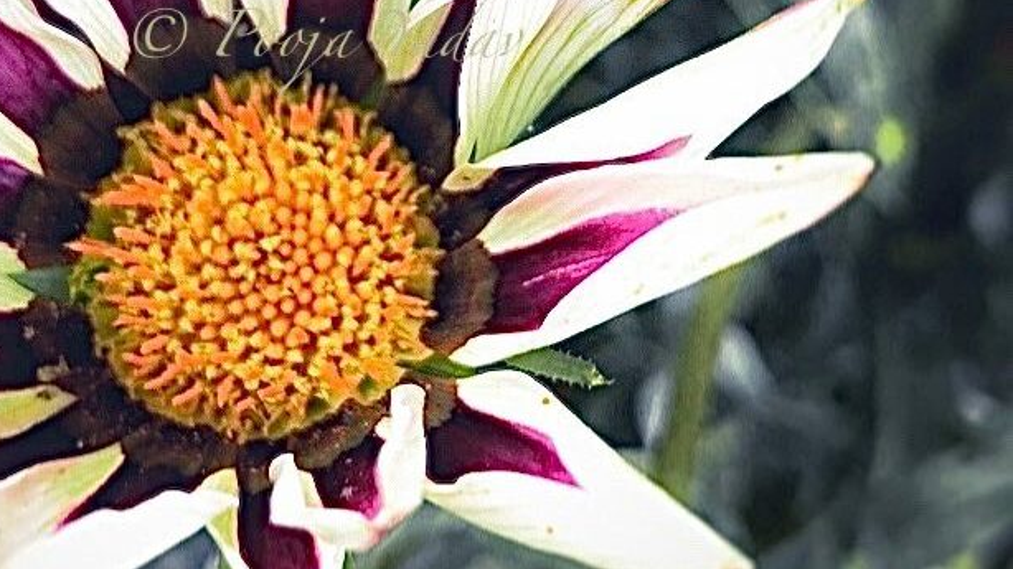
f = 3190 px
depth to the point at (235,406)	189 mm
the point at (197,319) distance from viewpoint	191 mm
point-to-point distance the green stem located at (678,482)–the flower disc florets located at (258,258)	41 mm
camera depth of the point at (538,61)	191 mm
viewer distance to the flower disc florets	192 mm
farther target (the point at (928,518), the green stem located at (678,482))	the point at (928,518)
